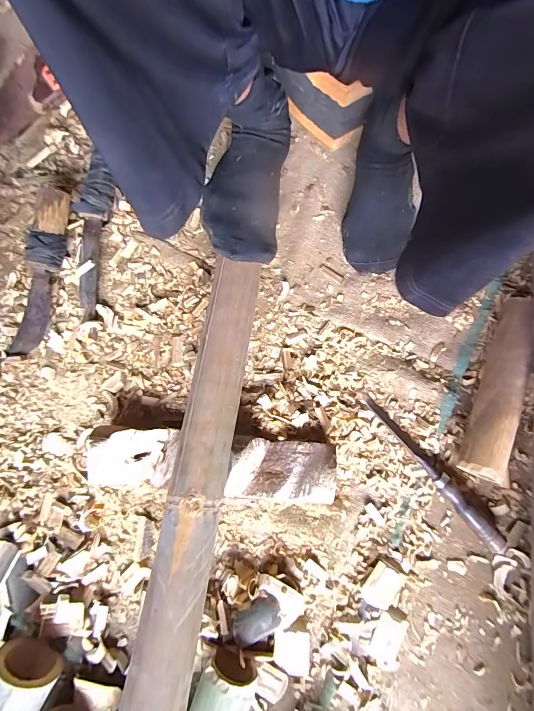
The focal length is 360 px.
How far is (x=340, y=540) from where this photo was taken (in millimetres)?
455

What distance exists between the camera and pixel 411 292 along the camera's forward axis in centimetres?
34.8

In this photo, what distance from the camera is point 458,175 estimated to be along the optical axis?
0.886 feet

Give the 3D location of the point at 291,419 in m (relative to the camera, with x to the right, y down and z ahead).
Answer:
(0.032, 0.085, 0.477)

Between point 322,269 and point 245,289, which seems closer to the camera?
point 245,289

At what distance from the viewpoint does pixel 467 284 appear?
0.960ft

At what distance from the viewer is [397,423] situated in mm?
484

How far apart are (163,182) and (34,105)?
0.44m

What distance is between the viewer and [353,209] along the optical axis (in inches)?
19.83

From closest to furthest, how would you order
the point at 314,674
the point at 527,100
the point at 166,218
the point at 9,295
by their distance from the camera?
the point at 527,100
the point at 166,218
the point at 314,674
the point at 9,295

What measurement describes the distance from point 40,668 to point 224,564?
0.23m

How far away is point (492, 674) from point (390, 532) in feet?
0.62

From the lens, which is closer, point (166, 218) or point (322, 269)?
point (166, 218)

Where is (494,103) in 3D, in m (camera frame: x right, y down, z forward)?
(0.125, -0.138, 0.200)

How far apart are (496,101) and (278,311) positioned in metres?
0.34

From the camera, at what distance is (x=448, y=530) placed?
46.1 cm

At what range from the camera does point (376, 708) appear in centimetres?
41.9

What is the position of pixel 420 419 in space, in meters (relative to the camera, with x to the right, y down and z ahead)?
(0.204, 0.085, 0.482)

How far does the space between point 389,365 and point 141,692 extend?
1.412 ft

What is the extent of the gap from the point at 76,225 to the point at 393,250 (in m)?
0.45

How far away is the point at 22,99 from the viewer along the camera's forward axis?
551 mm

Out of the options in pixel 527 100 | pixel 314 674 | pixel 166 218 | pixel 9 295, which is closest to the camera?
pixel 527 100

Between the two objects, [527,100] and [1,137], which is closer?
[527,100]
